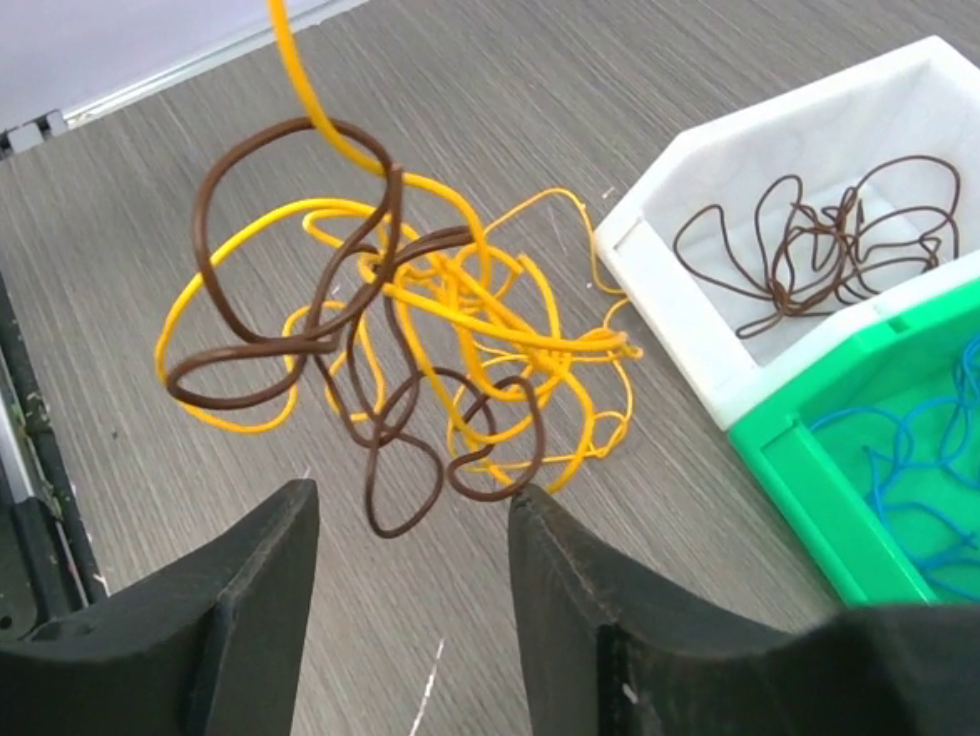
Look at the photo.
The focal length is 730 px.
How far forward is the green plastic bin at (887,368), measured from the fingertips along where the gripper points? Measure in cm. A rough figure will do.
12 centimeters
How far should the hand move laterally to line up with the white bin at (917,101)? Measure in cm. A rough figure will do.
25 centimeters to the right
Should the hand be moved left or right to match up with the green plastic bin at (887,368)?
right
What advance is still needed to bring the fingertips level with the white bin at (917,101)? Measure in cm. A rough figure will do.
26 centimeters
